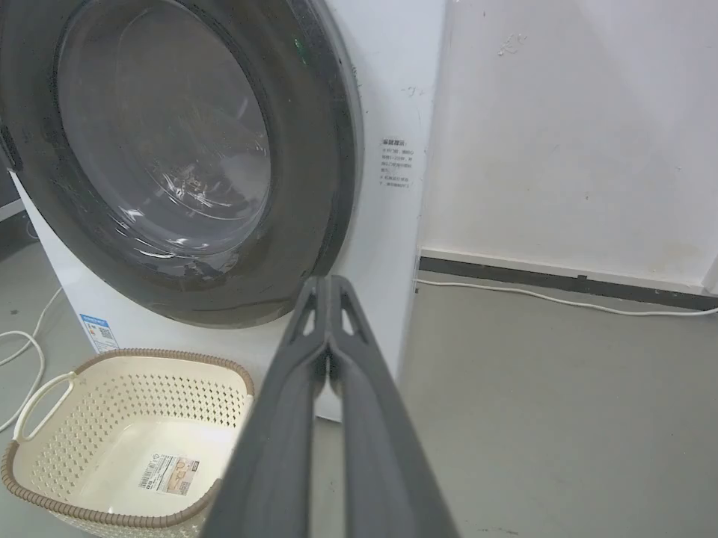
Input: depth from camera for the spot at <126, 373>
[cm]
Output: around 56.7 centimetres
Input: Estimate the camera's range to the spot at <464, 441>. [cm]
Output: around 63.0 centimetres
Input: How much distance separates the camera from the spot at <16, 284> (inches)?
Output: around 36.8 inches
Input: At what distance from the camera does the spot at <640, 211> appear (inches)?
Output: around 32.7 inches
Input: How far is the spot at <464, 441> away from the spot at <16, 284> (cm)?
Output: around 122.6 centimetres
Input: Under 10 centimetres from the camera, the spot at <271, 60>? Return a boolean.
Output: false
